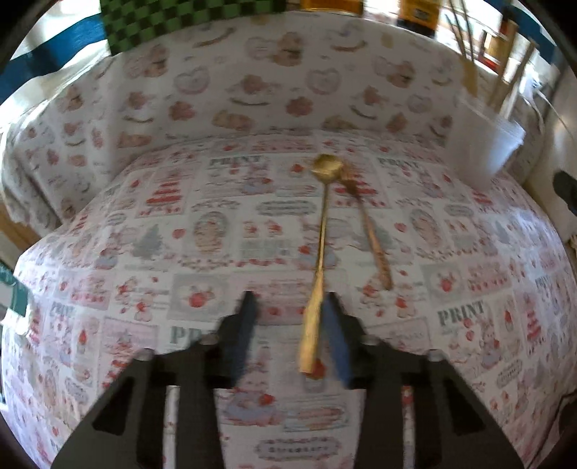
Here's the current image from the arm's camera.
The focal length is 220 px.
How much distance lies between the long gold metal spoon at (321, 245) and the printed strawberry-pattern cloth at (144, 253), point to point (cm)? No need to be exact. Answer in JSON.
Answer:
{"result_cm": 14}
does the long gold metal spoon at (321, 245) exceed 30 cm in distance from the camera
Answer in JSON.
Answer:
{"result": false}
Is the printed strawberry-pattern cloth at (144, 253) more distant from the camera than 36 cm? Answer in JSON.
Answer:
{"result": false}
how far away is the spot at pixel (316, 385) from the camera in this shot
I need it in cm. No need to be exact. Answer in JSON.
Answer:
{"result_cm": 10}
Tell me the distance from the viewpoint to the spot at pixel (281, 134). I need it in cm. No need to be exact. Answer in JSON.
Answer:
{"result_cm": 23}
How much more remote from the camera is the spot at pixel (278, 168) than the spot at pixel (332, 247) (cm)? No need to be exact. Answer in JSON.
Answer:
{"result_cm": 5}
